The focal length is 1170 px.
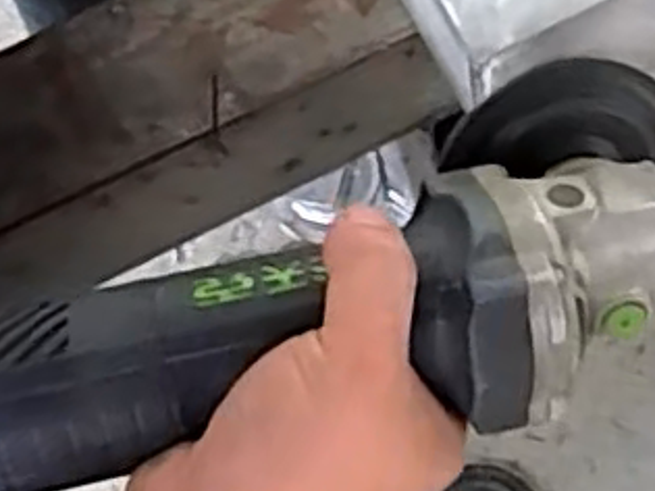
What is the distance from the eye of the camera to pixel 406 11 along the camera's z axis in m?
0.475

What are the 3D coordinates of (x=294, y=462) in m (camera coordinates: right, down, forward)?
(-0.008, 0.057, 0.314)

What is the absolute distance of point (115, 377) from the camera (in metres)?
0.348

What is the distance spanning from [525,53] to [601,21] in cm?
3.0

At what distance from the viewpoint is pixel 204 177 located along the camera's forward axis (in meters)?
0.502

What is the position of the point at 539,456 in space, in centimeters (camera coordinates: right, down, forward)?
(15.3, 15.1, 83.0)

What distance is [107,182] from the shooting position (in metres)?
0.474

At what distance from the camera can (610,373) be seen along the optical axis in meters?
0.835

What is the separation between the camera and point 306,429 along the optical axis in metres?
0.318

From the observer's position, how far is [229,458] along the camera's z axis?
0.322 metres

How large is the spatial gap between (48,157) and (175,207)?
56 millimetres

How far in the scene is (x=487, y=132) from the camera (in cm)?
41.2

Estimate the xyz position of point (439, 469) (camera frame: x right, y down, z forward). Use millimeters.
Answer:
(35, 68, 356)

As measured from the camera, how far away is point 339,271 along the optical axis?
341 mm
